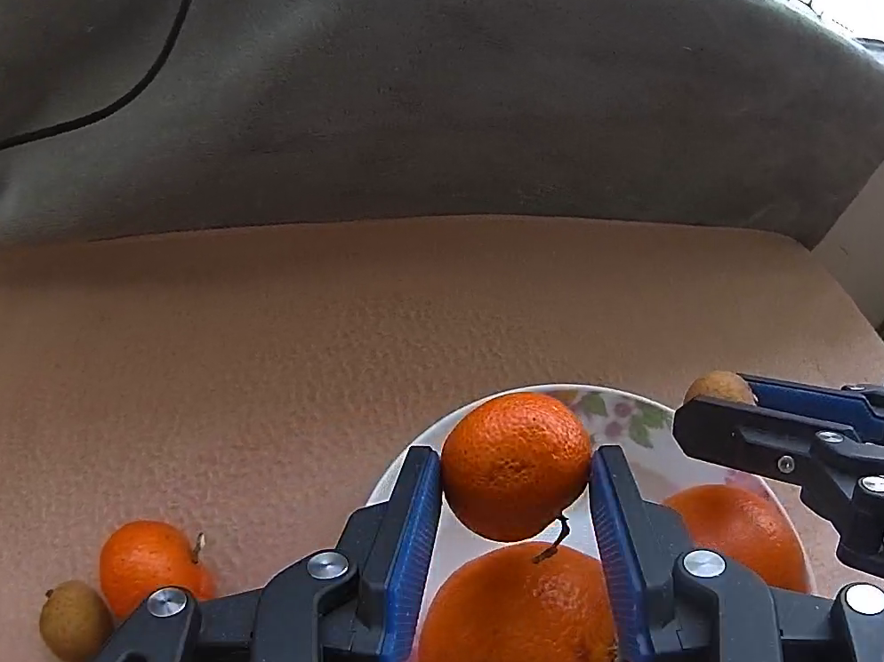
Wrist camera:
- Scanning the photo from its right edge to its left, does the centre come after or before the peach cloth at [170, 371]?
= before
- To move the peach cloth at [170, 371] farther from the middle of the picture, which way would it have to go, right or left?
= left
